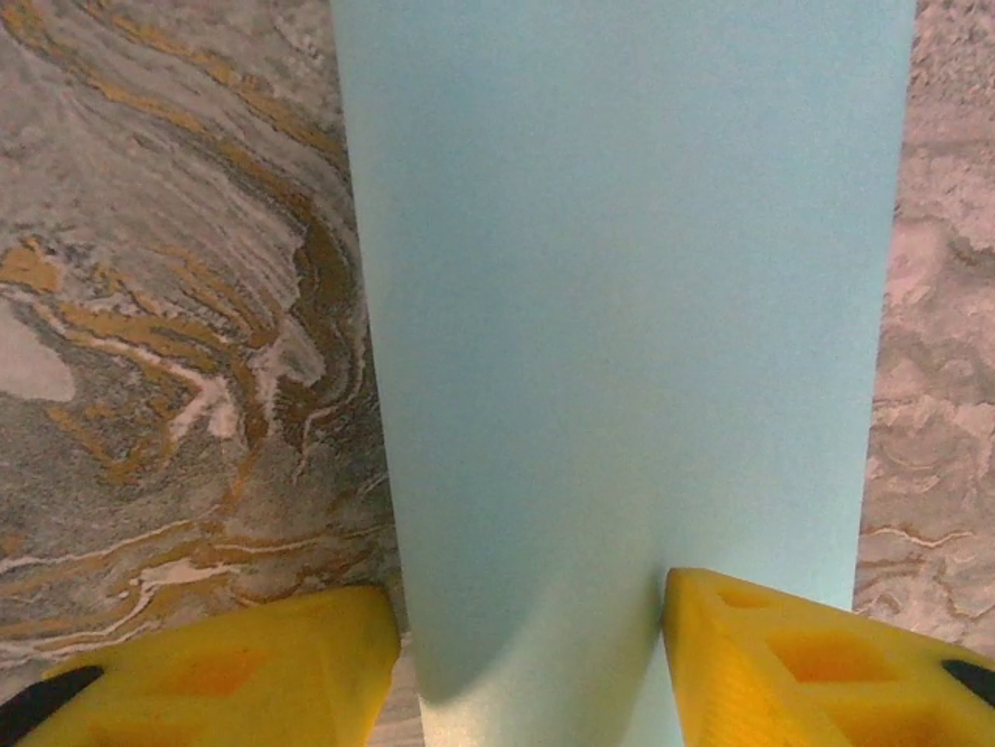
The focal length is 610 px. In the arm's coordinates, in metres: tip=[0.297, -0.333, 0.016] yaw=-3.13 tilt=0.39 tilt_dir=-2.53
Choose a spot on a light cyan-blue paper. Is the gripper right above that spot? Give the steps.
Light cyan-blue paper: pixel (624, 201)
Where the gripper would land: (513, 604)
Gap right in the image ≈ 0.015 m
Gap up in the image ≈ 0.059 m
Image right, in the arm's axes = (cos(yaw), sin(yaw)) = (cos(-3.13), sin(-3.13)) = (-1.000, -0.012)
Image up, in the arm's axes = (-sin(yaw), cos(yaw)) = (0.012, -1.000)
Move = gap right × image right + gap up × image up = 0.015 × (-1.000, -0.012) + 0.059 × (0.012, -1.000) = (-0.014, -0.059) m
New position = tip + move = (0.297, -0.333) + (-0.014, -0.059) = (0.283, -0.392) m
Distance to move = √((-0.014)² + (-0.059)²) = 0.061 m
Lined up (within 0.02 m)? 0.061 ≥ 0.02, so no
